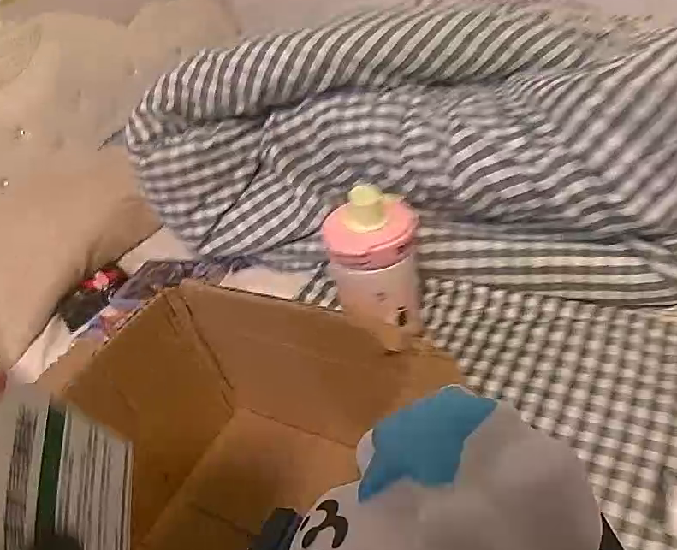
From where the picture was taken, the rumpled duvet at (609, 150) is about 39.7 centimeters away.
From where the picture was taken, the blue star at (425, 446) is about 8.2 centimeters away.
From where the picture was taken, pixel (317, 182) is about 60.9 centimeters away.
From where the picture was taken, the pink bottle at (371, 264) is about 44.5 centimeters away.
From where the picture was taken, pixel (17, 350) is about 68.5 centimeters away.
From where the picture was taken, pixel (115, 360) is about 36.8 centimeters away.
